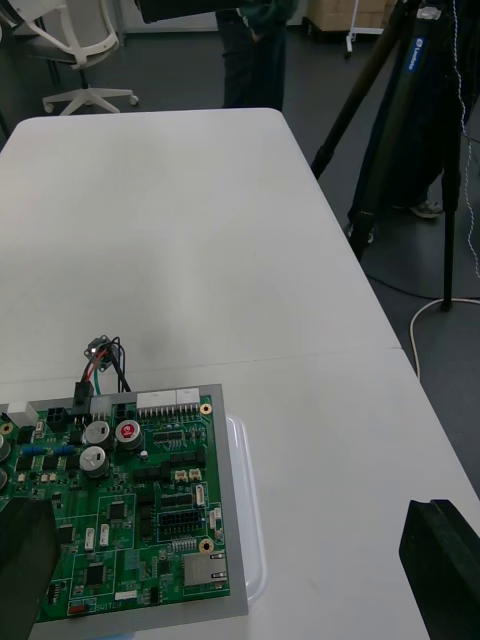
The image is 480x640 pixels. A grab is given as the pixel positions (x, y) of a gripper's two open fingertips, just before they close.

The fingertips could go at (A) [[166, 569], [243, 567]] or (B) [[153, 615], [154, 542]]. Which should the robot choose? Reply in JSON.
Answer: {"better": "A", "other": "misses"}

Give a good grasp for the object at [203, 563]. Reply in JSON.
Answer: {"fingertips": [[203, 536], [207, 608]]}

